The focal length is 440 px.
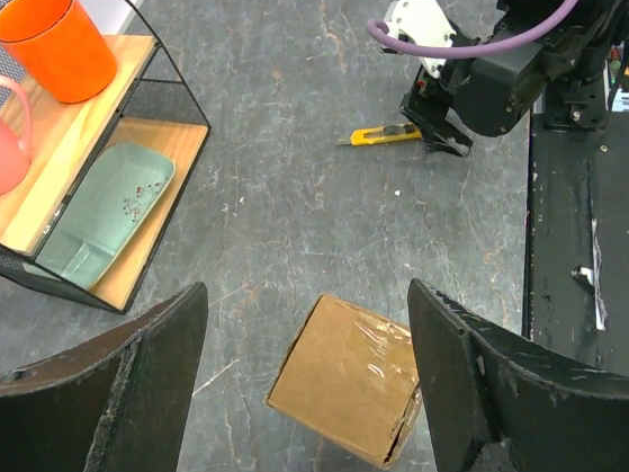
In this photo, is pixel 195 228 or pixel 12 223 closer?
pixel 12 223

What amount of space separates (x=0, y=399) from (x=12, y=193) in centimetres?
46.1

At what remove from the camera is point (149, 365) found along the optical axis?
4.23 inches

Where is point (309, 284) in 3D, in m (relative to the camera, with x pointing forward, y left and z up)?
(0.517, 0.005, -0.057)

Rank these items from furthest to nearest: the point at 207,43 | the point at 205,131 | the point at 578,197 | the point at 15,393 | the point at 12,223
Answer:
the point at 207,43
the point at 205,131
the point at 578,197
the point at 12,223
the point at 15,393

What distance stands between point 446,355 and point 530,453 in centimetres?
3.7

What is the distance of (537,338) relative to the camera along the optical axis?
1.454ft

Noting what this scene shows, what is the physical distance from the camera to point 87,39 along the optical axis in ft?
1.460

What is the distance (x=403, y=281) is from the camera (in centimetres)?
49.8

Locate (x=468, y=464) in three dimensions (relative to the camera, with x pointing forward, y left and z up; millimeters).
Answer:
(95, -34, -50)

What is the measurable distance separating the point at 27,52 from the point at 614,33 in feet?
1.996

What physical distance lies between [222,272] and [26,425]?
484mm

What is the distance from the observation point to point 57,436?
0.074 m

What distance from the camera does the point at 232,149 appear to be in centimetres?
63.5

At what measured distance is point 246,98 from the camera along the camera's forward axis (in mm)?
677

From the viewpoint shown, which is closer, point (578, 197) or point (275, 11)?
point (578, 197)

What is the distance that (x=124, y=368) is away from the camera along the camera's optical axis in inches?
3.77

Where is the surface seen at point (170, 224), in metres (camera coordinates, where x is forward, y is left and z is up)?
(0.593, 0.194, 0.015)

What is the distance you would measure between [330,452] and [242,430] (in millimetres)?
94

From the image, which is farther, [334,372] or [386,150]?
[386,150]

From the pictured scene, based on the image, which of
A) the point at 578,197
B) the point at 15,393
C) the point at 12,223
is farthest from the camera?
the point at 578,197

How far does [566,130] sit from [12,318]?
2.455ft

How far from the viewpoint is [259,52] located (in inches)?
28.39
